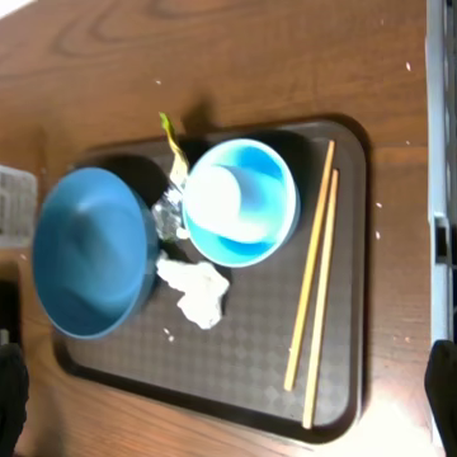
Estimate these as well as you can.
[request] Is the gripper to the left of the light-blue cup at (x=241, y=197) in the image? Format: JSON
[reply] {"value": true}
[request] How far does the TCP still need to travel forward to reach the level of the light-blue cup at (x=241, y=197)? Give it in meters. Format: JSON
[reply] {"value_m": 0.254}
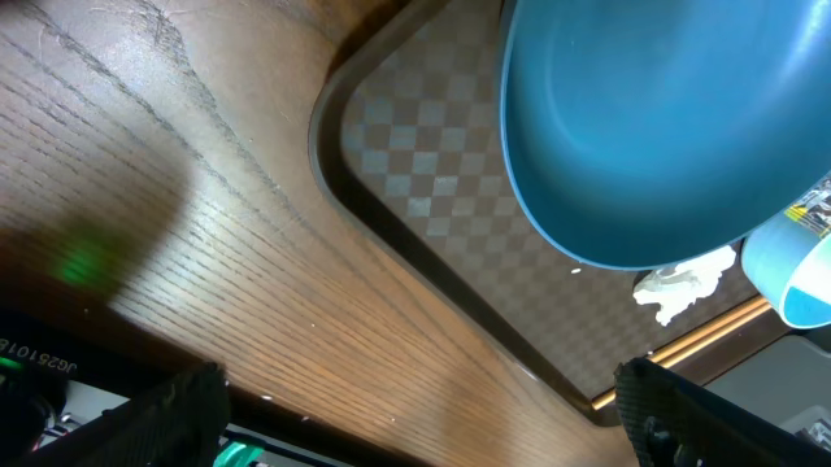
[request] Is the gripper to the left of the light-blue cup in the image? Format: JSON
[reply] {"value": true}
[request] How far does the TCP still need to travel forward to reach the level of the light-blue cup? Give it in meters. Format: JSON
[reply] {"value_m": 0.150}
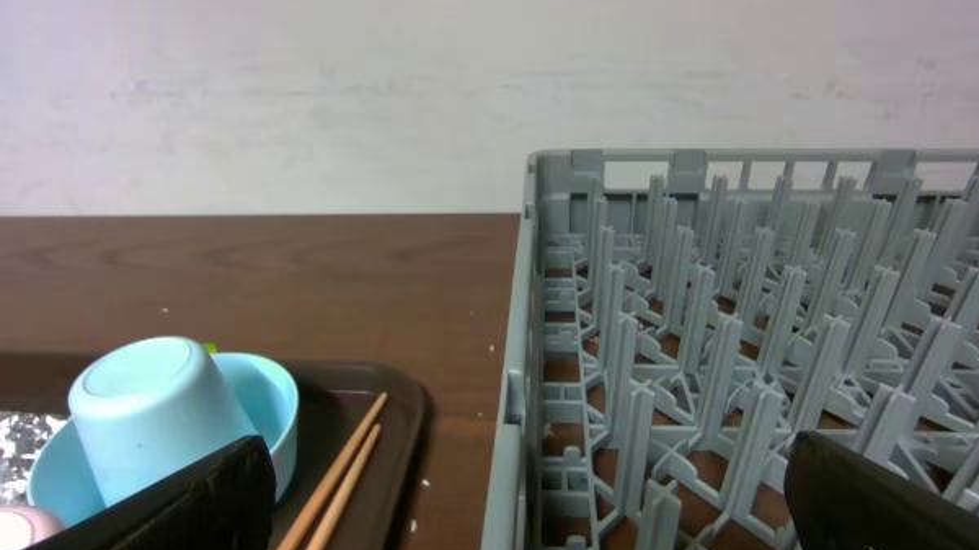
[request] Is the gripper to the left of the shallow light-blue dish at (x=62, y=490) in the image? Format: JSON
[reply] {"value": false}
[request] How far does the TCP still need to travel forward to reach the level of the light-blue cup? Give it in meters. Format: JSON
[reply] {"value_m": 0.118}
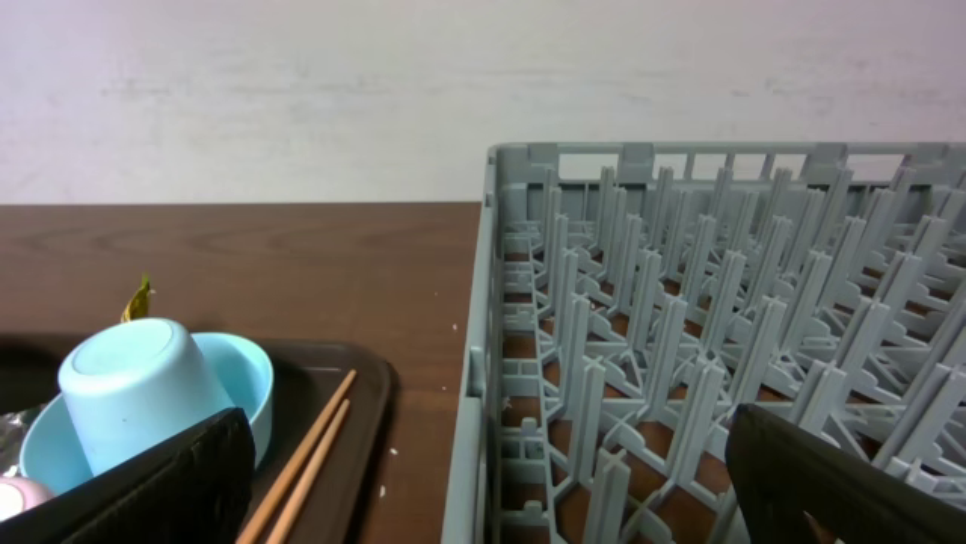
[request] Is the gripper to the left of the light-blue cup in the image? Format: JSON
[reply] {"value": false}
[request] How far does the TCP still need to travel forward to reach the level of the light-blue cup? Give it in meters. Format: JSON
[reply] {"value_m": 0.116}
